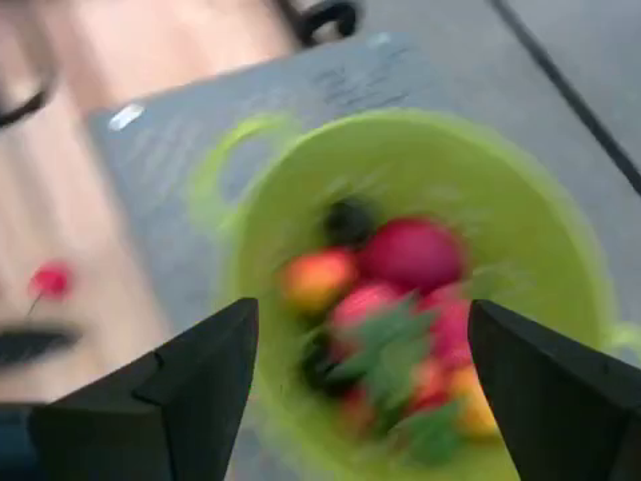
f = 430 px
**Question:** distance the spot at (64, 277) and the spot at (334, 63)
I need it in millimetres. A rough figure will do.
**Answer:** 249 mm

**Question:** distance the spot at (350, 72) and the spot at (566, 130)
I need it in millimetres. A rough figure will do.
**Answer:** 1704 mm

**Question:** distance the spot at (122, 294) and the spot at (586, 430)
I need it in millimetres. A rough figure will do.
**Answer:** 339 mm

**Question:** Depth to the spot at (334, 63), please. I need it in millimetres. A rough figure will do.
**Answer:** 281 mm

